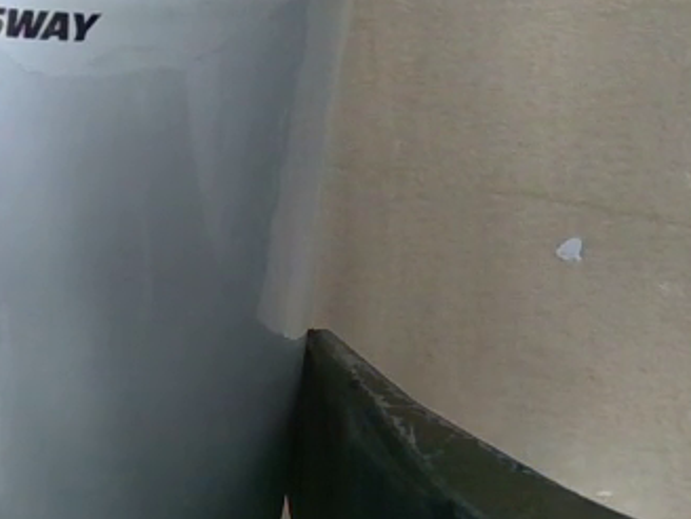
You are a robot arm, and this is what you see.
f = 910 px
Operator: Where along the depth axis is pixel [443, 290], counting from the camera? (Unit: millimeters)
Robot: 223 millimeters
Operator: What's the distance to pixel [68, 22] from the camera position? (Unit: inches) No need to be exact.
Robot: 3 inches
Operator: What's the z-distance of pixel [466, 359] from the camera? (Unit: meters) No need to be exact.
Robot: 0.22 meters
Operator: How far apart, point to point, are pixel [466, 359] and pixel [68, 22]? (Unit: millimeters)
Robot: 155 millimeters
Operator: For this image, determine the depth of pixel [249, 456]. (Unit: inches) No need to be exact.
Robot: 5 inches
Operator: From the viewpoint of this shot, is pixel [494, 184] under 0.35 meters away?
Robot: Yes
